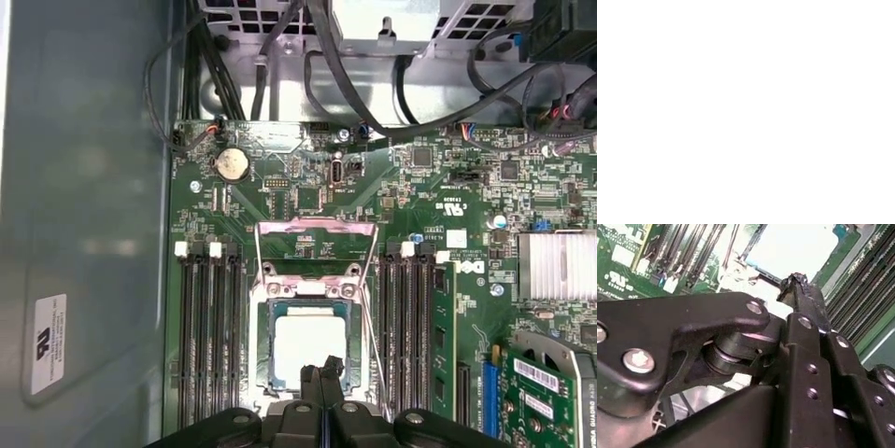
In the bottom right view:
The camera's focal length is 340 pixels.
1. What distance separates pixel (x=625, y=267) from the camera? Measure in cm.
About 24.2 centimeters
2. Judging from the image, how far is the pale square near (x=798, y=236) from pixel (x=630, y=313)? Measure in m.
About 0.146 meters
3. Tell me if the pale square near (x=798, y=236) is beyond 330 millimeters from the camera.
No
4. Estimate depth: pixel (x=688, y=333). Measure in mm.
About 95 millimeters
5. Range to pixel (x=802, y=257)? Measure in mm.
About 214 millimeters
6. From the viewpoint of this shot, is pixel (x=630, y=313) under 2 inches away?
No
